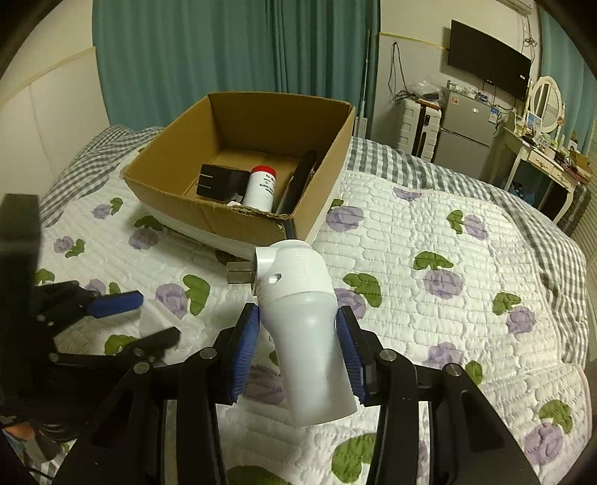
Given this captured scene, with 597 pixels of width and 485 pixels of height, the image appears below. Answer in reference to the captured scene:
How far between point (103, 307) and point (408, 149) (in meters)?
1.744

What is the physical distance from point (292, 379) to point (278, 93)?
12.21 inches

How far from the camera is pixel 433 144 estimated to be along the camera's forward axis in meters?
1.275

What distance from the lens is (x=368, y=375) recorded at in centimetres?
6.6

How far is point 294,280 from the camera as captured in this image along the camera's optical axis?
11.3 cm

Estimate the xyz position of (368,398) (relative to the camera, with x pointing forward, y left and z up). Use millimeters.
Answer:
(63, -24, -49)

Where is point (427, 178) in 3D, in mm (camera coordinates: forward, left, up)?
(326, -214, 119)

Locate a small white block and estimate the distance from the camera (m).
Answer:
(157, 317), 0.197 m

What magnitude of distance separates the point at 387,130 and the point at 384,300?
1.994 m

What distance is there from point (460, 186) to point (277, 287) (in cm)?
39.3

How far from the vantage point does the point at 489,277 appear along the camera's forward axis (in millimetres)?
209

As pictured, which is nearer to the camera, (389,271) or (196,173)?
(389,271)

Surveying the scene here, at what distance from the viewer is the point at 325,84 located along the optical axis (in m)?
1.674

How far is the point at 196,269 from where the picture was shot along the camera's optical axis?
0.254 meters

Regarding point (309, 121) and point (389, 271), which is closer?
point (389, 271)

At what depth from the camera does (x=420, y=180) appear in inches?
12.86

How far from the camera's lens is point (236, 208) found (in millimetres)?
166

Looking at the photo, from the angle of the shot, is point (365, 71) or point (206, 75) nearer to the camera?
point (206, 75)
